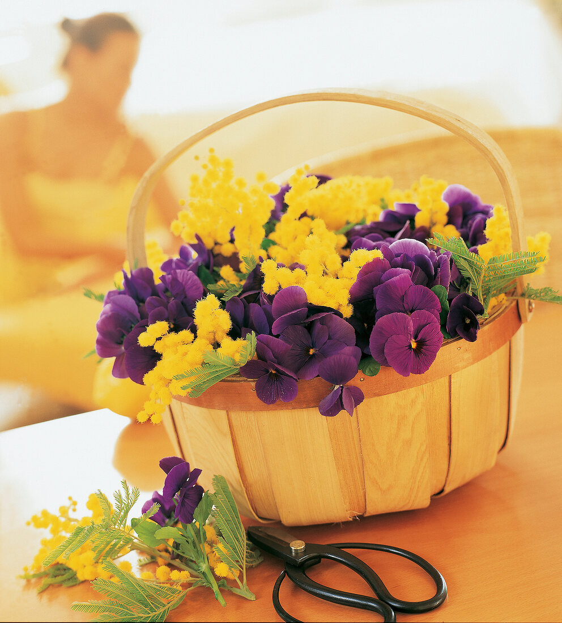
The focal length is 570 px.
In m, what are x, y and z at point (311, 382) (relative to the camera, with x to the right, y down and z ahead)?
(0.03, 0.06, 0.47)

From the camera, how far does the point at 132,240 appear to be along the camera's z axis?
26.8 inches

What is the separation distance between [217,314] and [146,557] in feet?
0.85

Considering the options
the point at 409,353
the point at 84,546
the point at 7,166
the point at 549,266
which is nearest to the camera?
the point at 409,353

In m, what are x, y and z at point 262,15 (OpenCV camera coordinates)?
(-0.05, -0.85, 1.64)

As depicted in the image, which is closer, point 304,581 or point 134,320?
point 304,581

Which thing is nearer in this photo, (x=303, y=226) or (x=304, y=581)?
(x=304, y=581)

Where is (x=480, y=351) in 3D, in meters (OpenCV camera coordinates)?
(0.18, 0.04, 0.52)

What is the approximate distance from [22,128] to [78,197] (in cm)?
23

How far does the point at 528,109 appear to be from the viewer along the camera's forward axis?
1927 mm

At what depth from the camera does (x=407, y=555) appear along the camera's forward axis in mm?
500

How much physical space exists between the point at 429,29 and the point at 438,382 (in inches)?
63.9

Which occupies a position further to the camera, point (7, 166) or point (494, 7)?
point (494, 7)

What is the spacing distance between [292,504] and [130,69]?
146 centimetres

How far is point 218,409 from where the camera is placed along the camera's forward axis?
19.8 inches

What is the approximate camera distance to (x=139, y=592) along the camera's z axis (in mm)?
471

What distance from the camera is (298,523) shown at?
0.55 m

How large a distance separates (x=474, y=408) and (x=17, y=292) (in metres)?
1.34

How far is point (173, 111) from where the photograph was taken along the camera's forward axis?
1670 millimetres

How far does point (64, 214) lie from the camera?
1598 millimetres

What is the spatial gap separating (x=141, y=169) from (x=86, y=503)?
1242mm

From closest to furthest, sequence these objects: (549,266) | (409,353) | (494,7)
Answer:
(409,353) < (549,266) < (494,7)

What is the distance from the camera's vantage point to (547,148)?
1.18m
